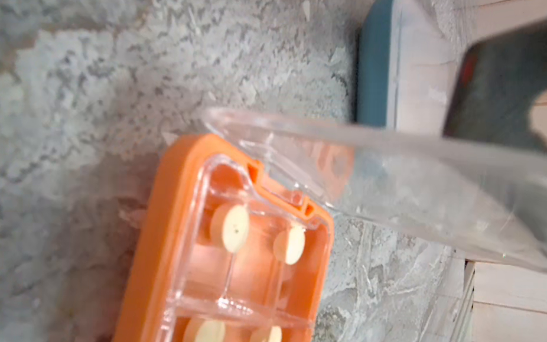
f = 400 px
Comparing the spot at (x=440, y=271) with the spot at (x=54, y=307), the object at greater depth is the spot at (x=440, y=271).
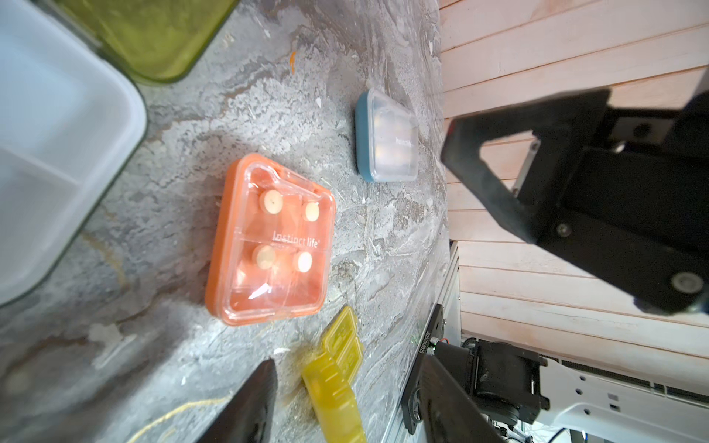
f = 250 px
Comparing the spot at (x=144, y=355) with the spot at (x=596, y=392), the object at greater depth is the spot at (x=596, y=392).
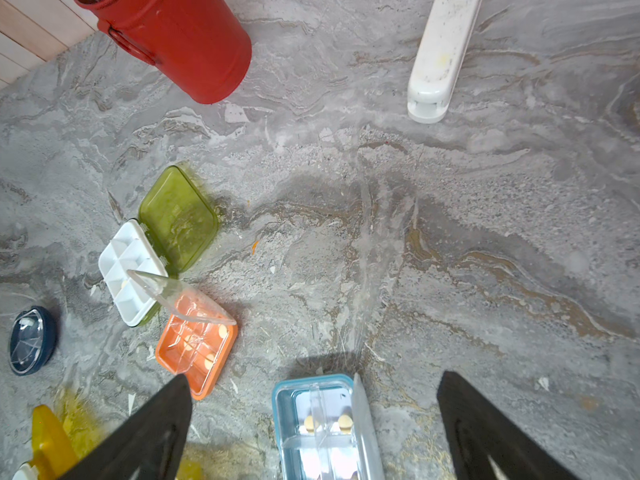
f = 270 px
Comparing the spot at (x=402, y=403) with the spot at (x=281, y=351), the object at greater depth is the spot at (x=281, y=351).
